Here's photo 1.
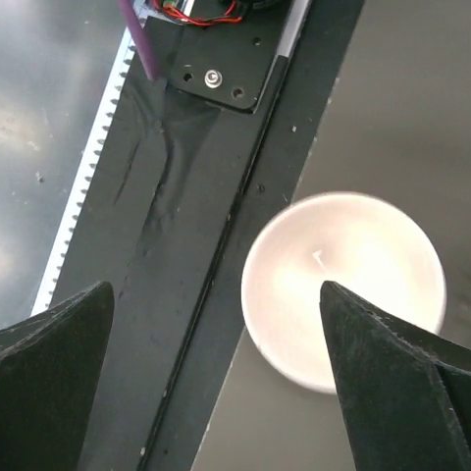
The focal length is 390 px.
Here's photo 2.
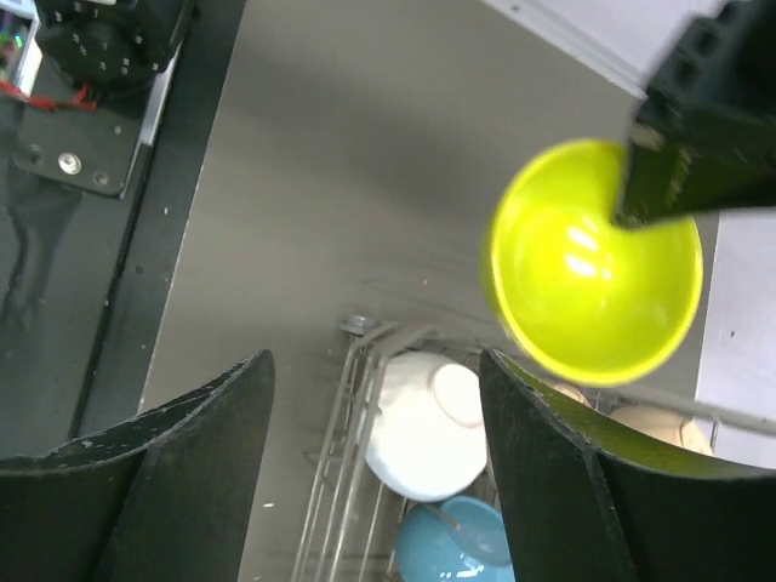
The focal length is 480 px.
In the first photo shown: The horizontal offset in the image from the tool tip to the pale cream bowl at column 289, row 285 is 4.7cm right.
